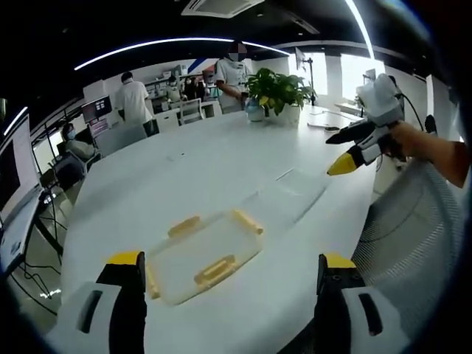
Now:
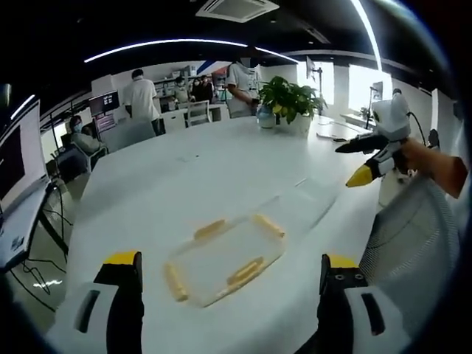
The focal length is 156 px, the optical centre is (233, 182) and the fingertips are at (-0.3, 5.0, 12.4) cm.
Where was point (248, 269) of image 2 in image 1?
[216, 268]
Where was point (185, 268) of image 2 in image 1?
[158, 267]
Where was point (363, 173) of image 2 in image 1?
[345, 161]
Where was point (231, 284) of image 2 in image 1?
[200, 283]
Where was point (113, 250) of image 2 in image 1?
[113, 251]
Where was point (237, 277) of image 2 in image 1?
[204, 276]
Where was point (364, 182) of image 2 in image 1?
[348, 170]
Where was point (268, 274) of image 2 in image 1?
[244, 273]
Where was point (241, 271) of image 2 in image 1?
[209, 270]
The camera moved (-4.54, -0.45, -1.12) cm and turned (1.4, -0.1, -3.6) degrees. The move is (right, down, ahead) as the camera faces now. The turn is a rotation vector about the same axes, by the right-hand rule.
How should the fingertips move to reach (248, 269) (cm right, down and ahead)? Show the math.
In image 1: (216, 268)
Lens distortion: too large to triangulate
Depth by eye: about 17.8 cm
Right of the camera: about 1.9 cm
Down from the camera: about 11.1 cm
From the fingertips = (right, down, depth) - fingertips = (1.9, 11.1, 17.8) - (-0.3, 5.0, 12.4) = (2.2, 6.1, 5.4) cm
Between the fingers? no
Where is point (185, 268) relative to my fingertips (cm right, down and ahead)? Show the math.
In image 1: (158, 267)
Lens distortion: too large to triangulate
Depth by eye: about 20.7 cm
Right of the camera: about -7.4 cm
Down from the camera: about 13.3 cm
From the fingertips = (right, down, depth) - fingertips = (-7.4, 13.3, 20.7) - (-0.3, 5.0, 12.4) = (-7.1, 8.3, 8.3) cm
Between the fingers? no
